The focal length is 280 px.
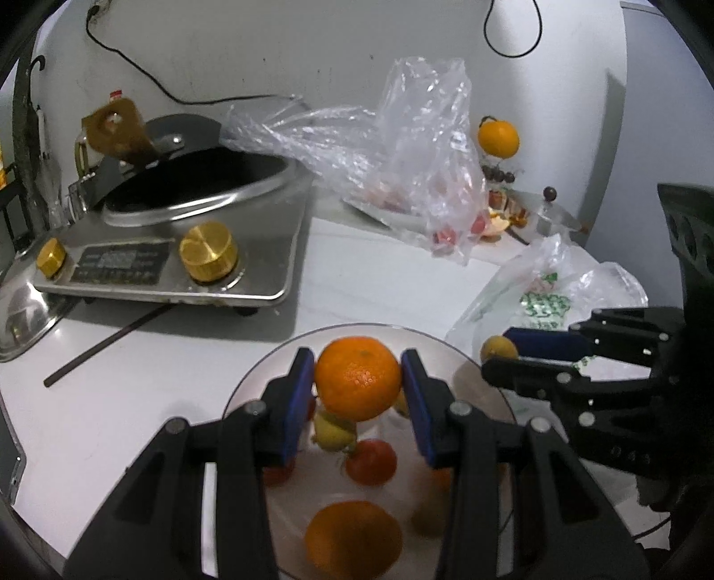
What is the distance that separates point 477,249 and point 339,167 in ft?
0.754

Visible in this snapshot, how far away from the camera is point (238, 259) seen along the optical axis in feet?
0.582

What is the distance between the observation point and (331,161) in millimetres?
341

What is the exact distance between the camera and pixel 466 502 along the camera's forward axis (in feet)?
0.138

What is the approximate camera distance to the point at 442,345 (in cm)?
18.5

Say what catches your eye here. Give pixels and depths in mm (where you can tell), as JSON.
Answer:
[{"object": "orange mandarin", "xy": [358, 379], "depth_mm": 103}, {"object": "white plate", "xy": [268, 370]}]

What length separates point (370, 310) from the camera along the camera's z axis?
0.256 m

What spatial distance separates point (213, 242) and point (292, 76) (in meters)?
0.497

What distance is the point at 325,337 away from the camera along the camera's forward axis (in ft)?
0.611

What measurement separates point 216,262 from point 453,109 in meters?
0.339

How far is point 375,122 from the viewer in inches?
10.43

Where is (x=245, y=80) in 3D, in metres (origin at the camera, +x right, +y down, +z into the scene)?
(-0.229, -0.435, 0.416)

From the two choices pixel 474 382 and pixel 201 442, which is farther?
pixel 474 382

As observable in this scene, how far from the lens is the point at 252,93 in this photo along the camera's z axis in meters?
0.439

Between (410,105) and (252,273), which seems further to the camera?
(410,105)

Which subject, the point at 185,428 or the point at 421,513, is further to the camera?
the point at 421,513

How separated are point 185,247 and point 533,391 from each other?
21.3 cm

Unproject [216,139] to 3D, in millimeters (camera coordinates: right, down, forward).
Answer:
(-192, -206, 302)
